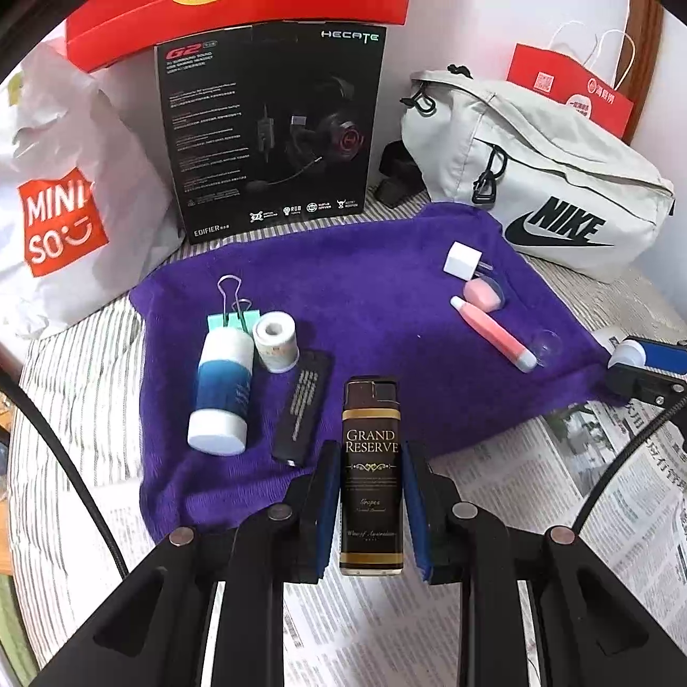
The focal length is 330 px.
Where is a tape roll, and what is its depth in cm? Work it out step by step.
Pixel: (274, 332)
Edges: (271, 312), (280, 372)
Apparent size = √((280 - 271)² + (372 - 312)²) = 61 px
Actual size ≈ 4.2 cm
Distance = focal length · actual size / apparent size = 330 · 4.2 / 61 = 22.7 cm
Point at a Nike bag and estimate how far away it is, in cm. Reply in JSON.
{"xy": [573, 198], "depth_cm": 26.8}
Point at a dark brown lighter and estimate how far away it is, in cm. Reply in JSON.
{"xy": [370, 542], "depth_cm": 10.3}
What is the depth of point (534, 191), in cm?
27.2
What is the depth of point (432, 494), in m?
0.087
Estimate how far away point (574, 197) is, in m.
0.268
